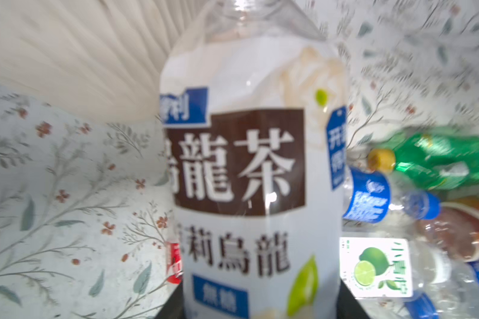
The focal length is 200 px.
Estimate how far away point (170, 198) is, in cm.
23.8
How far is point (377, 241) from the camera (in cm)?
21.2
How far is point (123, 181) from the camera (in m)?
0.24
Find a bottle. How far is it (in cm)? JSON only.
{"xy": [444, 161], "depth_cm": 23.8}
